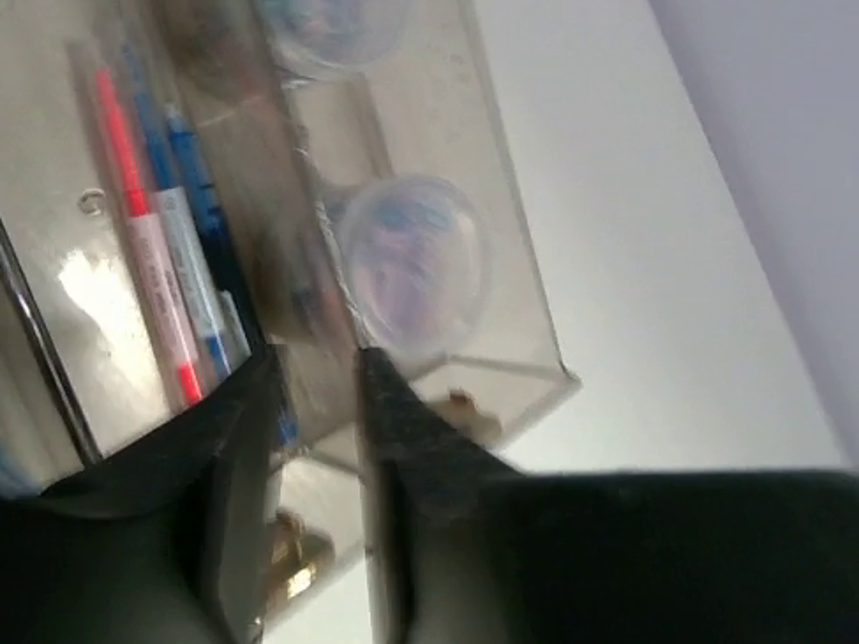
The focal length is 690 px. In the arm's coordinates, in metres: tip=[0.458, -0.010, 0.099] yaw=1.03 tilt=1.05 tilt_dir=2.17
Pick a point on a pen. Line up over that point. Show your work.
Pen: pixel (150, 247)
Where the gripper would land: (166, 340)
Gap right in the picture ~ -0.005 m
Gap up in the picture ~ 0.028 m
Picture right, in the arm's axes = (cos(yaw), sin(yaw)) = (cos(1.03), sin(1.03)) = (0.515, 0.857)
Picture up, in the arm's axes = (-sin(yaw), cos(yaw)) = (-0.857, 0.515)
Move = gap right * picture right + gap up * picture up = -0.005 * (0.515, 0.857) + 0.028 * (-0.857, 0.515) = (-0.027, 0.010) m
New position = tip + move = (0.458, -0.010) + (-0.027, 0.010) = (0.431, 0.000) m
Distance to move = sqrt((-0.027)**2 + 0.010**2) = 0.029 m
Lined up before moving (within 0.02 m)? 0.029 >= 0.02, so no
